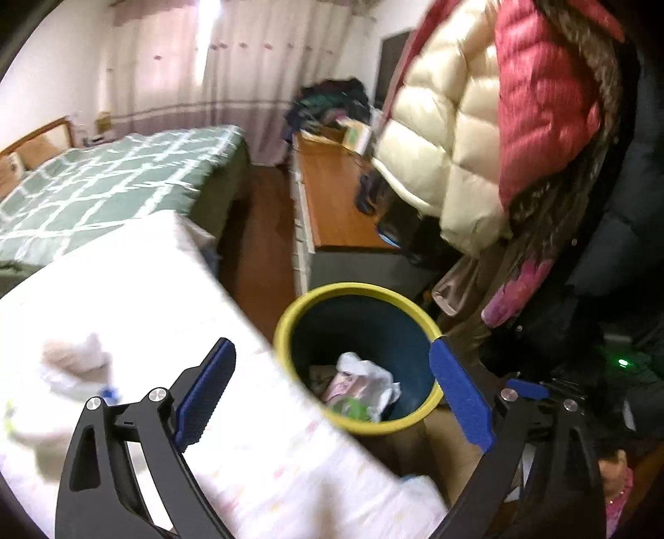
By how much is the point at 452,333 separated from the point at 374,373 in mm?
226

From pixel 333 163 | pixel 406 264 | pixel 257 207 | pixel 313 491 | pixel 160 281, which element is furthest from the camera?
pixel 257 207

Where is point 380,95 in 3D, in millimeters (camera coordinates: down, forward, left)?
(-1139, 1323, -326)

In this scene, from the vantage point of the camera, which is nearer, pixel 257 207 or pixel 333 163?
pixel 333 163

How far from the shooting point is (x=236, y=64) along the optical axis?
6.143 feet

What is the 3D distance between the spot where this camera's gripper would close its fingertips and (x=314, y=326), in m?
0.251

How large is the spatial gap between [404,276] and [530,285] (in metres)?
0.507

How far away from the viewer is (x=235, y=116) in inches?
88.41

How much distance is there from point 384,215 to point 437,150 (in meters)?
0.372

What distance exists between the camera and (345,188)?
1.016 meters

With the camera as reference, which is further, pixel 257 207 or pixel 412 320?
pixel 257 207

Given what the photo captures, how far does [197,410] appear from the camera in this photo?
0.070 m

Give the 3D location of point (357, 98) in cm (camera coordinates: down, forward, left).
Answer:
(-152.5, 183.8, -24.8)

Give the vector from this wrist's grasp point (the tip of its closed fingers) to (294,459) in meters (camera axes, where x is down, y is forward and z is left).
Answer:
(0.111, 0.029, 0.027)

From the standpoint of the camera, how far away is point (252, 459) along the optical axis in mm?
153

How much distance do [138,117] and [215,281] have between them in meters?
3.167

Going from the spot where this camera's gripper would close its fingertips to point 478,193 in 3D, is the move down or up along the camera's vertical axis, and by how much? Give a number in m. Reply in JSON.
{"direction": "up", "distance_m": 0.153}

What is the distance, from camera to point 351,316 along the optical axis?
408 millimetres

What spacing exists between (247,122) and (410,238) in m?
2.591

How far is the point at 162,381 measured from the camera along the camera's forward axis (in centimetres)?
18.3

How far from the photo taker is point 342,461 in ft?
0.535

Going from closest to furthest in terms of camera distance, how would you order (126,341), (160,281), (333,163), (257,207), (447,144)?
(126,341) < (160,281) < (447,144) < (333,163) < (257,207)

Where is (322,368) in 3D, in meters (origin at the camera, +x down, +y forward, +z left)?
(0.173, 0.441, 0.012)

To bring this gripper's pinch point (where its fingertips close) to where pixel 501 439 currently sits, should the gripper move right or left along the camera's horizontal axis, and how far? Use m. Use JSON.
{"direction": "right", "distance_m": 0.047}

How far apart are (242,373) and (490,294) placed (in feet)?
1.435

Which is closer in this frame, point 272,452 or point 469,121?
point 272,452

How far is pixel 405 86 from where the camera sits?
46.4 centimetres
